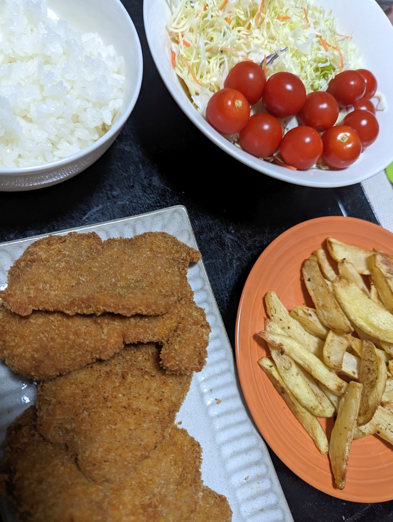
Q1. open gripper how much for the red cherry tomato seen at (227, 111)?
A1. about 1 in

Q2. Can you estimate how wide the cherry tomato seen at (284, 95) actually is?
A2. about 1 in

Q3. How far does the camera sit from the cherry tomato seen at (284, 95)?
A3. about 12 in

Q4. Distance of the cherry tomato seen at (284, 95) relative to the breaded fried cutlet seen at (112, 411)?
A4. about 8 in

